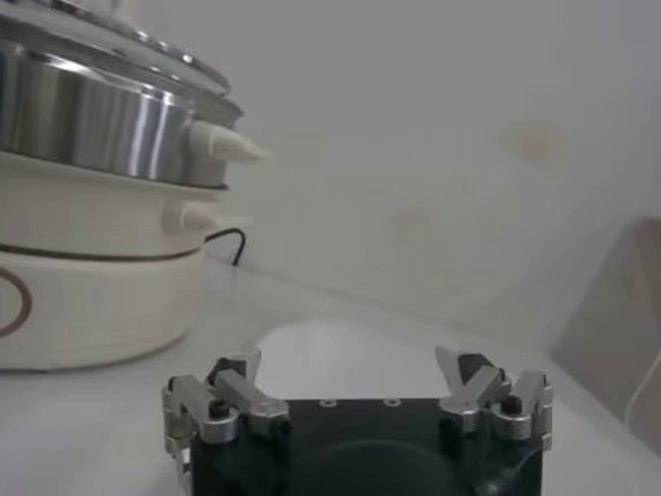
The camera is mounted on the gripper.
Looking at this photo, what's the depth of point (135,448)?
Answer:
Approximately 262 mm.
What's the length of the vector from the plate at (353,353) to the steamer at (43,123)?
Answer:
Approximately 333 mm.
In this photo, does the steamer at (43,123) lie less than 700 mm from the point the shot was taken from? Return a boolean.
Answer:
True
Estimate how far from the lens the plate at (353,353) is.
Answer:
Approximately 461 mm.
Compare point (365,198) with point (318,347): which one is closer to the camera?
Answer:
Point (318,347).
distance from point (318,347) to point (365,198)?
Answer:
Approximately 339 mm.
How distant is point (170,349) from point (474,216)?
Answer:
Approximately 518 mm.
